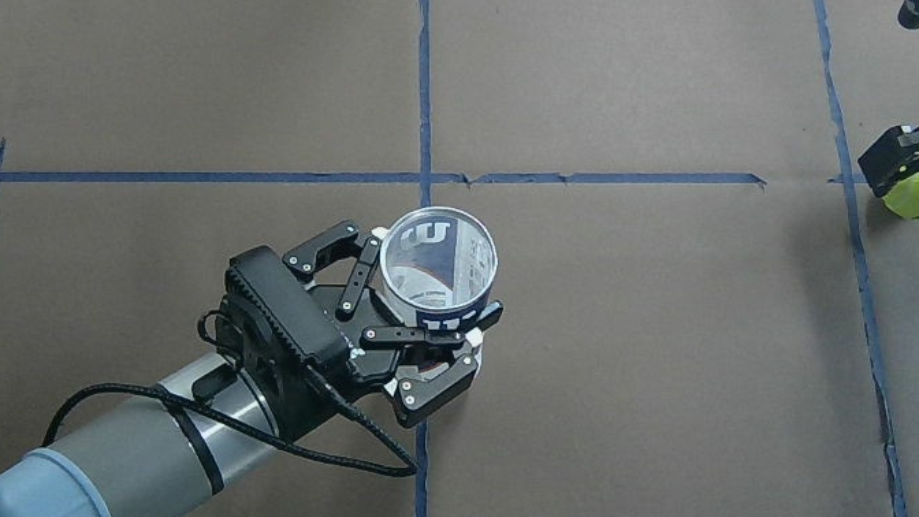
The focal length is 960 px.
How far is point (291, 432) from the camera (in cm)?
57.3
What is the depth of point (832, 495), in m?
0.796
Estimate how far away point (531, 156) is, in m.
0.901
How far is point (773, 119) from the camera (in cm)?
92.9
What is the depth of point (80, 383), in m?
0.815
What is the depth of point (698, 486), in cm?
79.7
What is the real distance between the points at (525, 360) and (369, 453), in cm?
15.7
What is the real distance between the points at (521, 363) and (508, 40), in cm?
33.6
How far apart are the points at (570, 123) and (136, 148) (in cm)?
41.5
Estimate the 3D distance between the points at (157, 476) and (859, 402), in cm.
59.5
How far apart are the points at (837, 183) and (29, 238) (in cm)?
74.8
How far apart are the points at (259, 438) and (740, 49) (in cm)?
64.5
